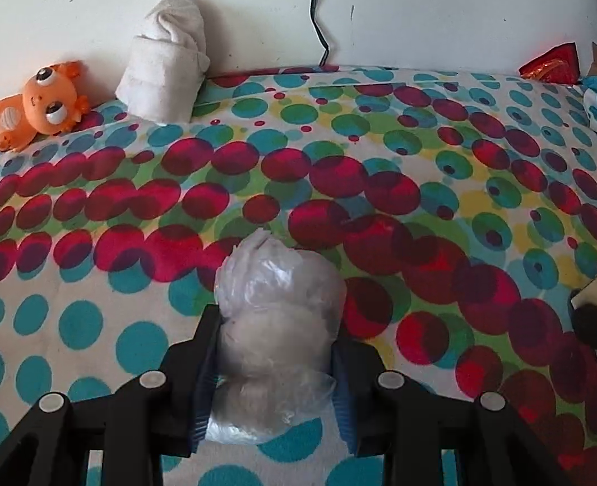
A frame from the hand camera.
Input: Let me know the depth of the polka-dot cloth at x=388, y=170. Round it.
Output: 0.19 metres
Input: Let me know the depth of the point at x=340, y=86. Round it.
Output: 0.23 metres
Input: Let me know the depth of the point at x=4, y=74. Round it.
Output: 0.18 metres
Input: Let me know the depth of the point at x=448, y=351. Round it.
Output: 0.13 metres
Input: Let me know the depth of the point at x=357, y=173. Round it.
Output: 0.18 metres
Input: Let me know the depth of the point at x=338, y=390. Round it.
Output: 0.09 metres
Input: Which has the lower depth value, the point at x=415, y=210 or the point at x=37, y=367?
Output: the point at x=37, y=367
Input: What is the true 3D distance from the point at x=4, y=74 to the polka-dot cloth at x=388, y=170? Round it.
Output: 0.31 metres
